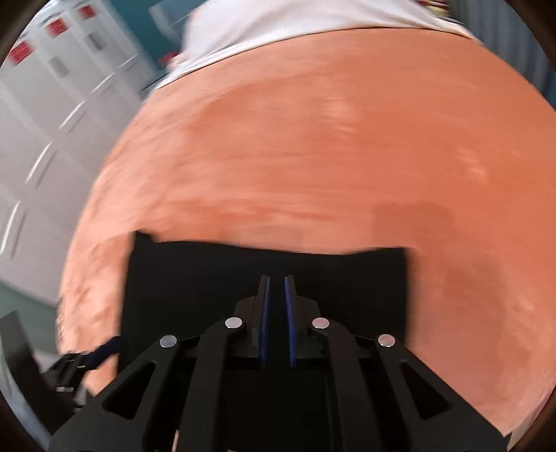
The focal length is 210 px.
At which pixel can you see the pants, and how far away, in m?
[195, 296], 0.184 m

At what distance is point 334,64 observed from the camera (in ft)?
1.23

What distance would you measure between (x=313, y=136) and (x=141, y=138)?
21.50 inches

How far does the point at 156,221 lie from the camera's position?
304mm

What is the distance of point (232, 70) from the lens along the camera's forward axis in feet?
1.77

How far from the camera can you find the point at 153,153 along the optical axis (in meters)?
0.42

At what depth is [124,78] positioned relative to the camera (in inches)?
42.83

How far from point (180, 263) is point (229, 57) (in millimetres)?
851

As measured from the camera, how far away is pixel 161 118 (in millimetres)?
538

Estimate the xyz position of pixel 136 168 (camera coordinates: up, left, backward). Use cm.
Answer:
(14.3, 34.1, -42.9)

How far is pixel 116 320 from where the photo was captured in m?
0.24

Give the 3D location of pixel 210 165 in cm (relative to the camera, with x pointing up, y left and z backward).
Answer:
(9.6, 10.4, -31.8)

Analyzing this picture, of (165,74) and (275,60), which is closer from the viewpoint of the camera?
(275,60)

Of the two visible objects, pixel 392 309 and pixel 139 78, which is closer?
pixel 392 309

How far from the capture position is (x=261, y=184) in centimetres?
26.3

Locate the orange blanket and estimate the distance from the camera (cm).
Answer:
(312, 156), 25.8 cm

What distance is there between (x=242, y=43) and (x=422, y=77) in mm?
727

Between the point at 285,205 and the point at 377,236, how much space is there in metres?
0.10

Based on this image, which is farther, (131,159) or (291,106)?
(131,159)
